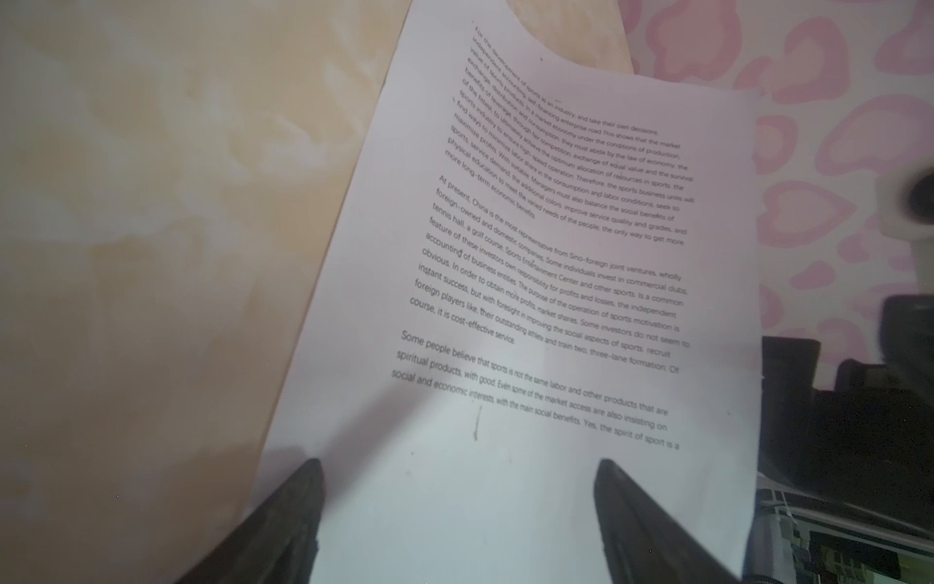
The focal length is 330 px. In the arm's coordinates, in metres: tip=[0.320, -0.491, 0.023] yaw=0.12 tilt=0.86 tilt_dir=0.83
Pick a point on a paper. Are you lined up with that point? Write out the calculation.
Paper: at (530, 333)
Going straight down, the gripper lands at: (411, 456)
Gap right in the image: about 0.067 m
Gap up in the image: about 0.036 m
Image right, in the arm's axes = (cos(yaw), sin(yaw)) = (cos(0.12), sin(0.12)) = (0.993, 0.120)
Image up, in the arm's axes = (-sin(yaw), cos(yaw)) = (-0.120, 0.993)
Move = gap right * image right + gap up * image up = 0.067 * (0.993, 0.120) + 0.036 * (-0.120, 0.993) = (0.062, 0.044) m
New position = tip + move = (0.320, -0.491) + (0.062, 0.044) = (0.382, -0.447) m
Length of the move = sqrt(0.062^2 + 0.044^2) = 0.076 m
Lined up (within 0.02 m)? 0.076 >= 0.02, so no
